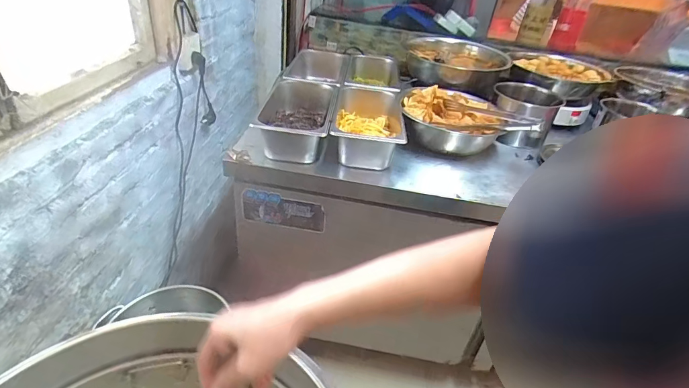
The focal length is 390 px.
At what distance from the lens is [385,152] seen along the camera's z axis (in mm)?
893

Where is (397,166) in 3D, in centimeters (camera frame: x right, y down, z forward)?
(13.1, -6.9, 96.1)

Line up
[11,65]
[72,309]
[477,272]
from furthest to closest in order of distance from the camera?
[11,65] > [72,309] > [477,272]

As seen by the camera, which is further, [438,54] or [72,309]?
[438,54]

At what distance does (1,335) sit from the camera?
24.80 inches

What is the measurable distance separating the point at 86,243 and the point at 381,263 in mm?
683

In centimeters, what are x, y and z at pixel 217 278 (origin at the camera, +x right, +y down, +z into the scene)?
(-45.4, 30.1, 139.5)

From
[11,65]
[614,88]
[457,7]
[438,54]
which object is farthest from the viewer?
[457,7]

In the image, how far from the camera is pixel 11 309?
63.8 cm

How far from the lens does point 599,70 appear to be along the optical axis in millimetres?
1298

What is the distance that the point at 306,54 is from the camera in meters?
1.30

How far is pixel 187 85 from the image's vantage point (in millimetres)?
1056

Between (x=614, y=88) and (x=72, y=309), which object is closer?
(x=72, y=309)

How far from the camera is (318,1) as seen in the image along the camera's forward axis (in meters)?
1.44

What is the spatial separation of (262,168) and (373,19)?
2.539 ft

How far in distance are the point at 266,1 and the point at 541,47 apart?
0.99 metres

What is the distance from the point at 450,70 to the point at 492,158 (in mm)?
306

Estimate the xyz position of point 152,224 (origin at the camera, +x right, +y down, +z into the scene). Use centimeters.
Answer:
(-49.3, 7.8, 100.2)

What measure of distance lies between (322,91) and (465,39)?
2.094 ft

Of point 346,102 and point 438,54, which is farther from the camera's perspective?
point 438,54

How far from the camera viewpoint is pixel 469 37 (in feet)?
4.67

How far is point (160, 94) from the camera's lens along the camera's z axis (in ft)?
3.09

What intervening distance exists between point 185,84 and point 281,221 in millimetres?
457
